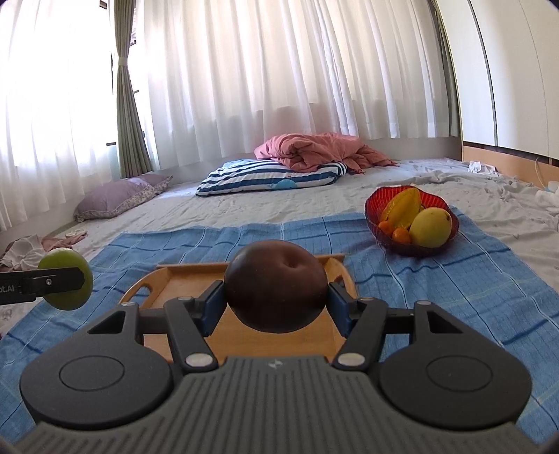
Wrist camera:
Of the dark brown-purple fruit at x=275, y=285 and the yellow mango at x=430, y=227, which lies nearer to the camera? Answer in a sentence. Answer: The dark brown-purple fruit is in front.
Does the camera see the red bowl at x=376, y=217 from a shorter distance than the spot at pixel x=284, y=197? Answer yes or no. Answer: Yes
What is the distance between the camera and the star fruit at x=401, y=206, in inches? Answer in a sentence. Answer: Its depth is about 19.5 in.
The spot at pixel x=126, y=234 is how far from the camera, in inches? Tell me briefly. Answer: Roughly 28.0 in.
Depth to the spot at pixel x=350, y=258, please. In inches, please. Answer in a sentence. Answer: The spot at pixel x=350, y=258 sits about 18.5 in away.
